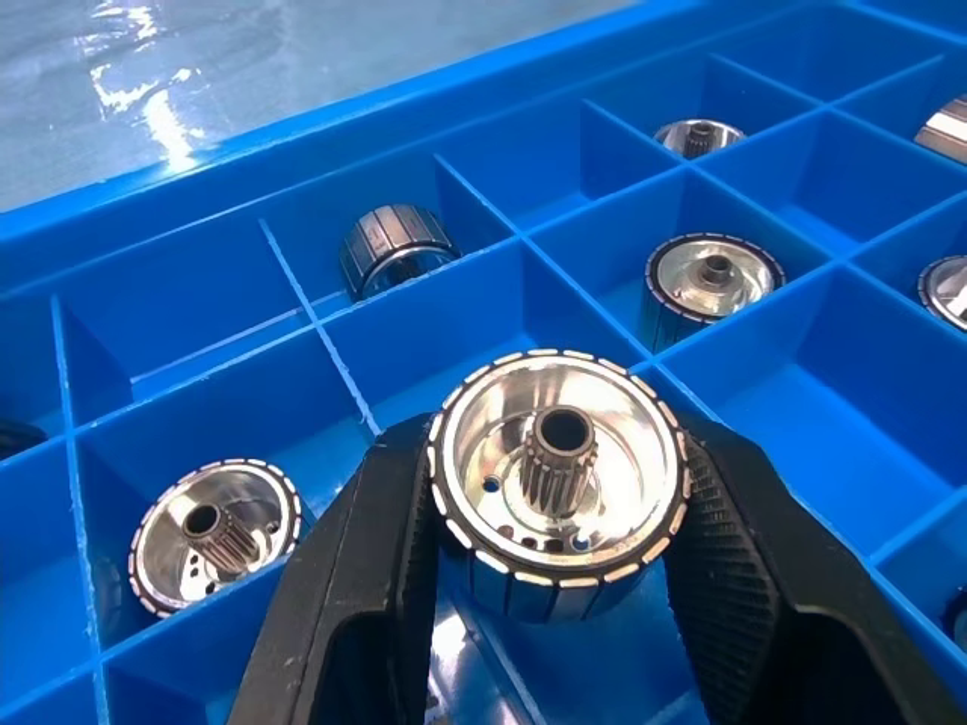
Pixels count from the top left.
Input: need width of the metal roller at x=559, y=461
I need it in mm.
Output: about 33 mm
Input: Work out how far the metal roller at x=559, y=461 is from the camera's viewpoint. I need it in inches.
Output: about 3.0 in
